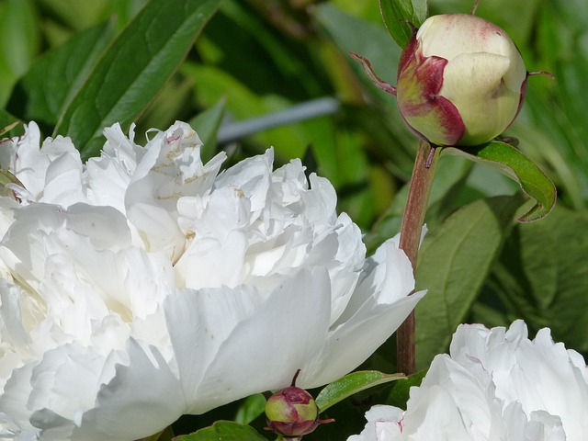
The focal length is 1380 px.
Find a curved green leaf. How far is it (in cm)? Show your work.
Pixel: (516, 173)
Endpoints: (446, 147), (554, 203)
Size in pixels = √((554 − 446)² + (203 − 147)²) = 122 px
Real size ≈ 3.5 cm
Distance from the camera = focal length × real size / size in pixels = 1380 × 3.5 / 122 = 39.6 cm
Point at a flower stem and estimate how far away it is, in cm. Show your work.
Pixel: (412, 242)
Endpoints: (403, 372), (424, 141)
Size in pixels = √((424 − 403)² + (372 − 141)²) = 232 px
Real size ≈ 7.0 cm
Distance from the camera = focal length × real size / size in pixels = 1380 × 7.0 / 232 = 41.6 cm
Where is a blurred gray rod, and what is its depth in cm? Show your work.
Pixel: (277, 119)
Endpoints: (217, 136), (338, 102)
Size in pixels = √((338 − 217)² + (136 − 102)²) = 126 px
Real size ≈ 6.5 cm
Distance from the camera = focal length × real size / size in pixels = 1380 × 6.5 / 126 = 71.2 cm
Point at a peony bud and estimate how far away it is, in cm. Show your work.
Pixel: (460, 81)
Endpoints: (445, 144), (475, 16)
Size in pixels = √((475 − 445)² + (144 − 16)²) = 131 px
Real size ≈ 3.8 cm
Distance from the camera = focal length × real size / size in pixels = 1380 × 3.8 / 131 = 40.0 cm
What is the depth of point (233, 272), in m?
0.382
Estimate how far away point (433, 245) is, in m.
0.483
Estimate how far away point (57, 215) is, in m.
0.386
